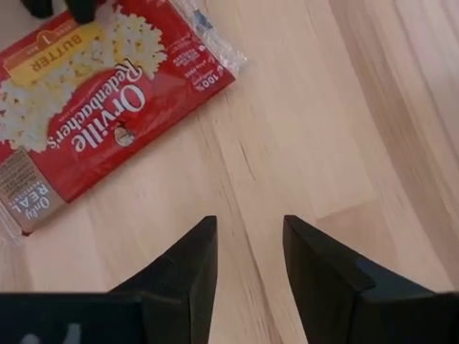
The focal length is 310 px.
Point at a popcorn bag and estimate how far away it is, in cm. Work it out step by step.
Pixel: (55, 110)
Opposite edges: (38, 28), (132, 154)
Apparent size = √((132 - 38)² + (154 - 28)²) = 157 px
Physical size ≈ 10.3 cm
Distance = focal length · physical size / apparent size = 310 · 10.3 / 157 = 20.3 cm
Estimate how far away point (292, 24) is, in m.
0.227
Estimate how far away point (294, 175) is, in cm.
20.9
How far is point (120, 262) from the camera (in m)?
0.189
